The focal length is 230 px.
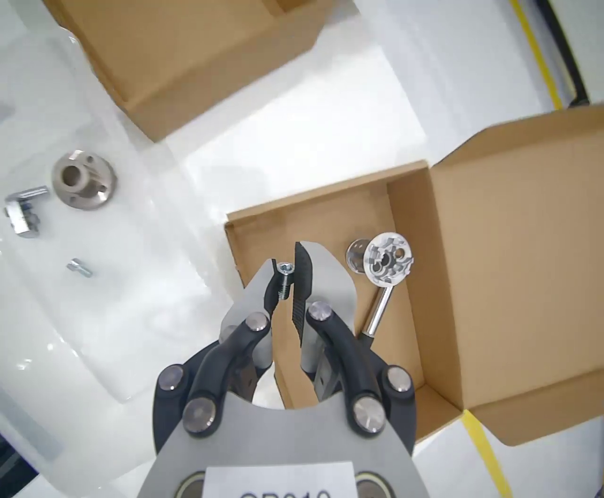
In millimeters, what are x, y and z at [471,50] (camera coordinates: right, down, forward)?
(291, -336, 340)

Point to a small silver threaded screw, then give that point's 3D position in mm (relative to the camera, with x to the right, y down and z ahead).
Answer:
(285, 280), at (-6, 16, 118)

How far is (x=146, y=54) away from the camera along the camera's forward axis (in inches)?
8.59

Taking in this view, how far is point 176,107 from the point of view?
19.7 cm

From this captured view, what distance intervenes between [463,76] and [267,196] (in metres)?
0.385

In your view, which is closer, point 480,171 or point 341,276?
point 341,276

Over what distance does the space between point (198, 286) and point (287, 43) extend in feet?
0.881

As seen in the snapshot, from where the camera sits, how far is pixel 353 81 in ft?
0.901

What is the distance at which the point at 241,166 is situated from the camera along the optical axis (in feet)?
0.831

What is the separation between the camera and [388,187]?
0.293 metres

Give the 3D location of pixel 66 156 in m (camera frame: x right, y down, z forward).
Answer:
(-0.226, -0.093, 0.208)

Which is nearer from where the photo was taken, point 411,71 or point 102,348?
point 102,348

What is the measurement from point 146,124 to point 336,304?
0.217m

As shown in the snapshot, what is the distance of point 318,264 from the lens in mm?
103

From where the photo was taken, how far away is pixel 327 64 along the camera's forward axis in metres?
0.265

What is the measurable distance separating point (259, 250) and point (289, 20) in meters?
0.221

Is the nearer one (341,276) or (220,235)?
(341,276)

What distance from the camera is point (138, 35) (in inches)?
8.42
